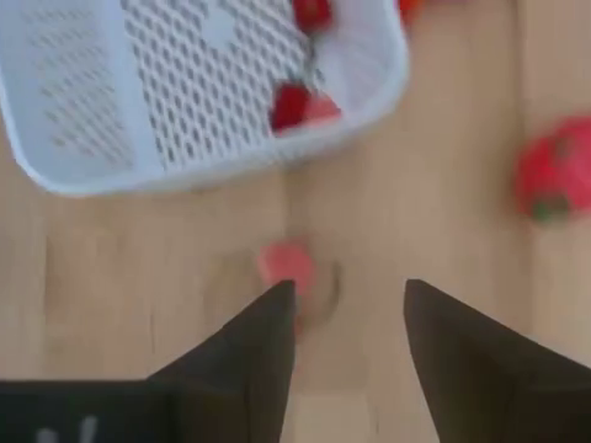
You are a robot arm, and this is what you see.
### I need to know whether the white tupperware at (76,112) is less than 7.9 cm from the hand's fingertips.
no

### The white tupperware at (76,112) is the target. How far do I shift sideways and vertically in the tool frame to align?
left: 14.0 cm, up: 3.7 cm

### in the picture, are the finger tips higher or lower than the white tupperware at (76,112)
lower

